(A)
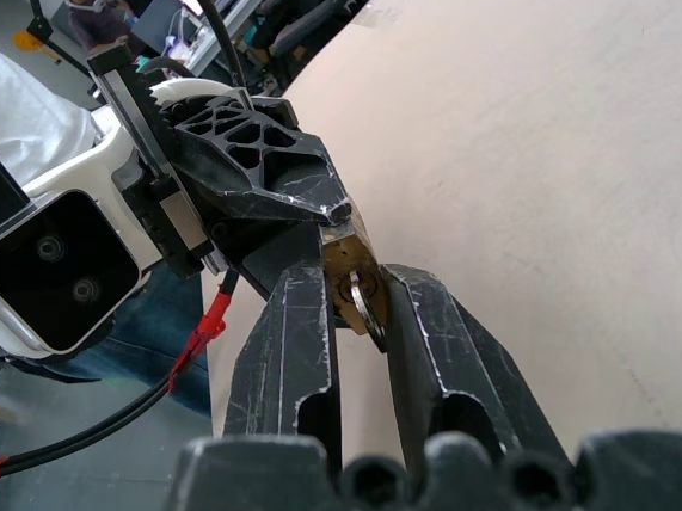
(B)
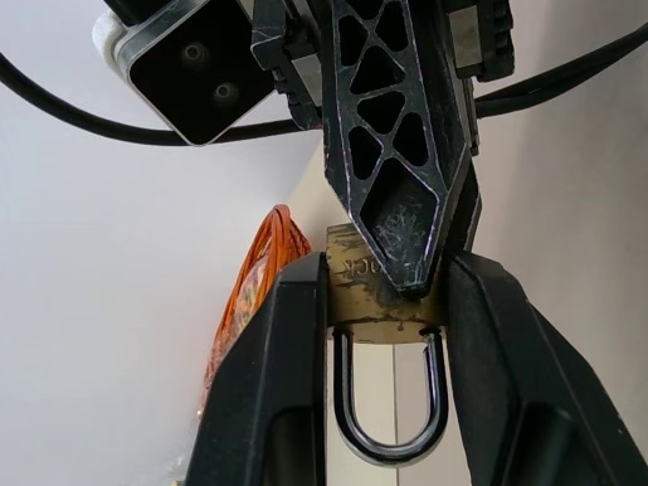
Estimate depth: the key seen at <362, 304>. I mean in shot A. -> ~3.6 inches
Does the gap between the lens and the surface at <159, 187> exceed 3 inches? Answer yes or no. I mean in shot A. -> yes
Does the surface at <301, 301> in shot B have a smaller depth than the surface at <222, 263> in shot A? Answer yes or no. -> yes
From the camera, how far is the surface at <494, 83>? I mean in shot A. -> ~13.1 inches
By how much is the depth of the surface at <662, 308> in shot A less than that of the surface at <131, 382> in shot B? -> 17.2 inches
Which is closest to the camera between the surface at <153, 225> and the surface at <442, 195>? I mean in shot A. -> the surface at <153, 225>
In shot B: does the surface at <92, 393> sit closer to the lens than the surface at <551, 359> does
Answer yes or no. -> no
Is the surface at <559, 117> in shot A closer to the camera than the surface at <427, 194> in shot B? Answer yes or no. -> no
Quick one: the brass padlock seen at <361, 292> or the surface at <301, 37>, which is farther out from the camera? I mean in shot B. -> the surface at <301, 37>
